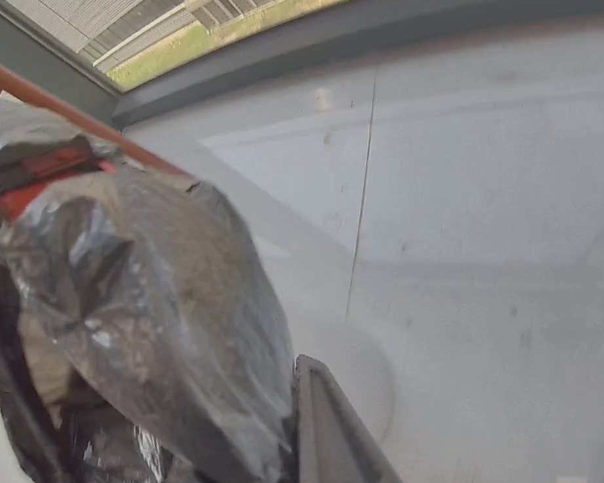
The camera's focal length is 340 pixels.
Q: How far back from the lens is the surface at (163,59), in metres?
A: The surface at (163,59) sits about 0.722 m away.
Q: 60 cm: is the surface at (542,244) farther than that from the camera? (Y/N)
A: N
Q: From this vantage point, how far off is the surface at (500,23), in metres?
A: It's 0.381 m away.
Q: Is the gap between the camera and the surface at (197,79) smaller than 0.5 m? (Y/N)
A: N
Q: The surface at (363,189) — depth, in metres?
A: About 0.444 m.
